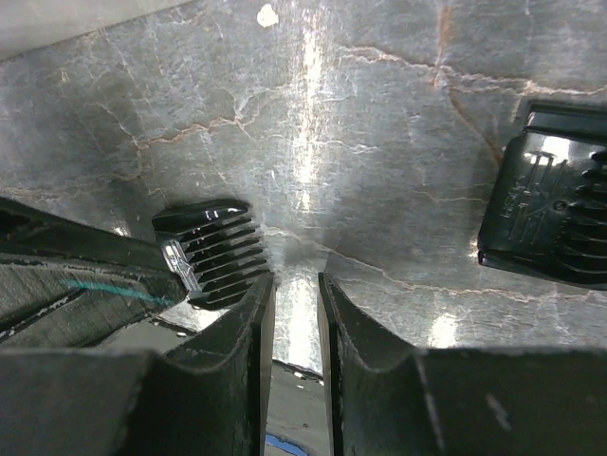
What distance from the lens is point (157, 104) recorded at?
0.145 meters

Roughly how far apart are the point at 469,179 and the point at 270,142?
0.068 metres

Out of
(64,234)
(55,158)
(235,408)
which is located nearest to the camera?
(235,408)

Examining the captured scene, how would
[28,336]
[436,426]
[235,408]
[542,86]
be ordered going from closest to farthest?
[436,426], [235,408], [542,86], [28,336]

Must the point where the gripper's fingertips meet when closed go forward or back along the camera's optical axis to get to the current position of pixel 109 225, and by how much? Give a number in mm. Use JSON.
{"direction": "forward", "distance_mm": 39}

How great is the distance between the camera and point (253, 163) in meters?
0.141

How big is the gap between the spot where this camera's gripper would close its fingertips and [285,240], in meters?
0.017

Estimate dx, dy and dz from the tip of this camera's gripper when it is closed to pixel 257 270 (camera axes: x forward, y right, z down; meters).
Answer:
(0.011, -0.017, -0.003)

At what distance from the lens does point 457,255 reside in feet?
0.417

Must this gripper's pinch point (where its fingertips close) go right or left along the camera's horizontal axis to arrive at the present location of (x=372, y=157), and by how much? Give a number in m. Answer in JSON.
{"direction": "right", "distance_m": 0.025}

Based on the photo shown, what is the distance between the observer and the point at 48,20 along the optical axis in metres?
0.146

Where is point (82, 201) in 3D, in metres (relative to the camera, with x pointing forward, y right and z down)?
(0.188, -0.111, -0.014)

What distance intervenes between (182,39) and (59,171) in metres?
0.104

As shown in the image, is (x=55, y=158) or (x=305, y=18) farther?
(x=55, y=158)

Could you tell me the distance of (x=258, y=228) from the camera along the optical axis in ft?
0.505

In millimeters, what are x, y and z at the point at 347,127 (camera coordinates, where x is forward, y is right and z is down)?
(122, 15, -33)

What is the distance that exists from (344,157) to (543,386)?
10.2 cm

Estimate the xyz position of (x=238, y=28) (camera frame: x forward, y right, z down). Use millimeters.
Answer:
(121, -21, -65)

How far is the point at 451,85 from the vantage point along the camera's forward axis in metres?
0.106

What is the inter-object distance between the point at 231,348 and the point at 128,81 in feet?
0.394

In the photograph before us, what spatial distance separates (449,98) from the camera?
0.352 ft

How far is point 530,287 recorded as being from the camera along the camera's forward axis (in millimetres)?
123

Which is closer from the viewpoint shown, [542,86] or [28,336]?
[542,86]

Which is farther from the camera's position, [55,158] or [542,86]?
[55,158]

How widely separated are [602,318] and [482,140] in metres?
0.071

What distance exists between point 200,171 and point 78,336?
7.6 centimetres

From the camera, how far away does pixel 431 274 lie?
5.29 inches
